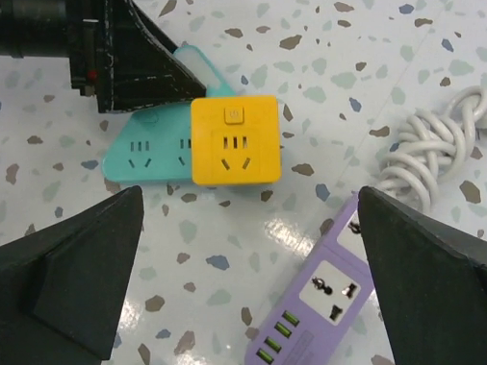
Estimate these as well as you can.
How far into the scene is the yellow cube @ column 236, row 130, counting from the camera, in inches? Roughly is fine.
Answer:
10 in.
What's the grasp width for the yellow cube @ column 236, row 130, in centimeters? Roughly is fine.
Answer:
6 cm.
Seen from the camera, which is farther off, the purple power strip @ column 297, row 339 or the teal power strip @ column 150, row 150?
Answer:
The teal power strip.
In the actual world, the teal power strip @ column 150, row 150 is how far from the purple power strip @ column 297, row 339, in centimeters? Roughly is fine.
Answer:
18 cm.
